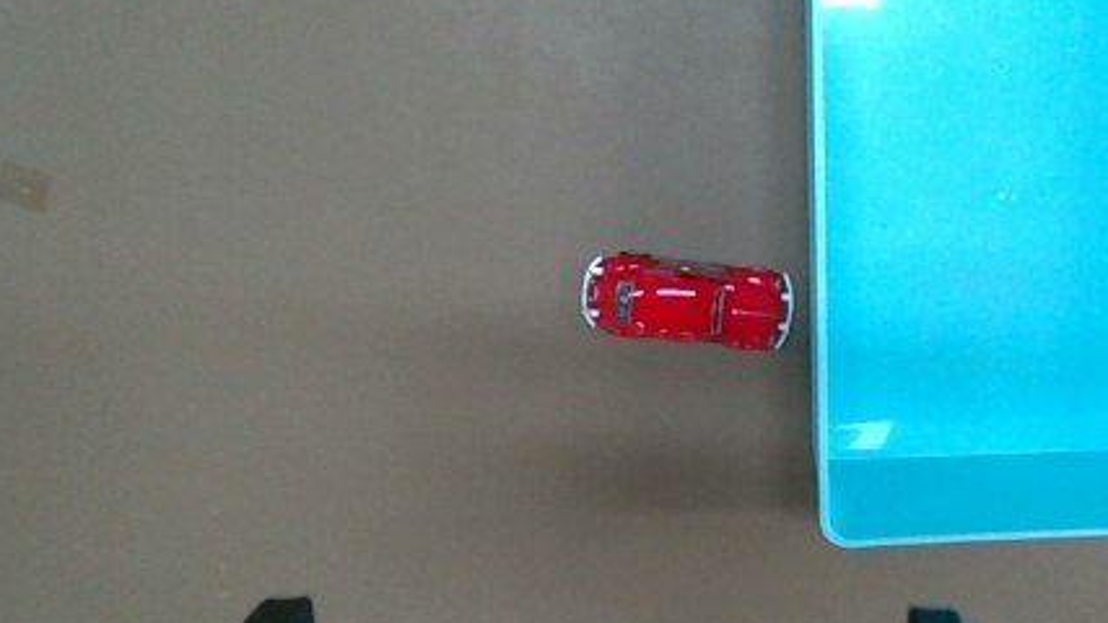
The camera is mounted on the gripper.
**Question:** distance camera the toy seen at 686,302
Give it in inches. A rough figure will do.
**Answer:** I'd say 21 inches.

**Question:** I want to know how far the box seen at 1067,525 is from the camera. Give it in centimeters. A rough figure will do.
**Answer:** About 50 centimeters from the camera.

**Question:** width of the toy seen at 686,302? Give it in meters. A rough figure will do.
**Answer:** The toy seen at 686,302: about 0.04 meters.

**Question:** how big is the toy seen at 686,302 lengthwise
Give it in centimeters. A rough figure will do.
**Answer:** Somewhere around 12 centimeters.

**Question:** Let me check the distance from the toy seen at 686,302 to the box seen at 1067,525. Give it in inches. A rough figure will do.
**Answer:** About 9 inches, straight-line.

